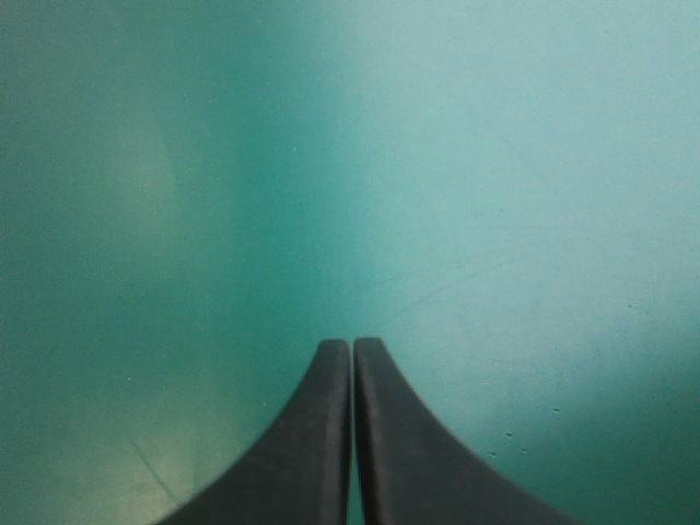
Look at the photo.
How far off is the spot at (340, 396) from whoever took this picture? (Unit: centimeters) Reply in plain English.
The range from the camera to the spot at (340, 396) is 9.3 cm.

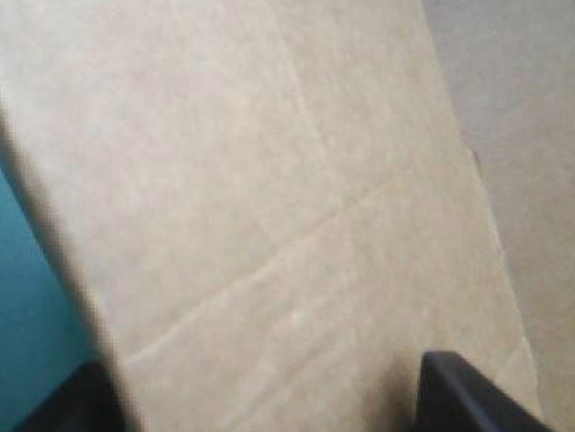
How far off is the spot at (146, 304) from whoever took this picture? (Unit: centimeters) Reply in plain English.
The range from the camera to the spot at (146, 304) is 8.6 cm.

